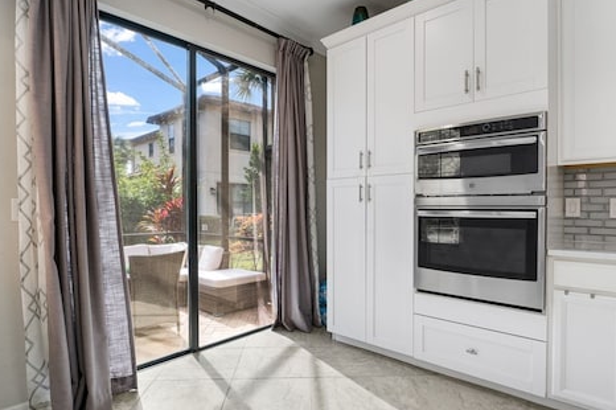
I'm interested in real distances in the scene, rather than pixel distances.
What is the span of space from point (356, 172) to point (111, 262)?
1.73 metres

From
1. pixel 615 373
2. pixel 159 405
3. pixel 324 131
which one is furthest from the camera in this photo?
pixel 324 131

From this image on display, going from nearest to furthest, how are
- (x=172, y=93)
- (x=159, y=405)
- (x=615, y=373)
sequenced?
1. (x=615, y=373)
2. (x=159, y=405)
3. (x=172, y=93)

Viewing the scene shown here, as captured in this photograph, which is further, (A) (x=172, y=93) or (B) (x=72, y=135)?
(A) (x=172, y=93)

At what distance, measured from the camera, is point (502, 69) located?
2.07 metres

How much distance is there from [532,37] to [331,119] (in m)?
1.47

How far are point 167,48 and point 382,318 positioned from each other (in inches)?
98.4

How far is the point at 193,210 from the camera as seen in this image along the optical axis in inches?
110

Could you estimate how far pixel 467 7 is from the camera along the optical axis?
2.20 meters

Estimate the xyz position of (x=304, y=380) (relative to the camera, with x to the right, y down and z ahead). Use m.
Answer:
(-0.02, 1.12, 2.35)

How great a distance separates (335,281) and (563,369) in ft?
5.20

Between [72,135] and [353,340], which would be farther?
[353,340]

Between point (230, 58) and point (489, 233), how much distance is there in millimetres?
2387

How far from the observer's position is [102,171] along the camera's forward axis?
7.11 ft

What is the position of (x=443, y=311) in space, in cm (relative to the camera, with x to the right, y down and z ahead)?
(87, 68, 232)

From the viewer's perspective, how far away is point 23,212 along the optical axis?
1910 millimetres

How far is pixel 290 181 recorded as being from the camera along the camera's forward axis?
3254 mm

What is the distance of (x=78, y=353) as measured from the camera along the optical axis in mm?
2000

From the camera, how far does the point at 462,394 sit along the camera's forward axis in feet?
7.03

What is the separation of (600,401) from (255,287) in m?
2.44

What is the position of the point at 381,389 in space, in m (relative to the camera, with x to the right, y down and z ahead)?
(0.45, 1.12, 2.23)

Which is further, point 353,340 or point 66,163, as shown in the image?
point 353,340

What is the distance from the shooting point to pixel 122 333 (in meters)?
2.23
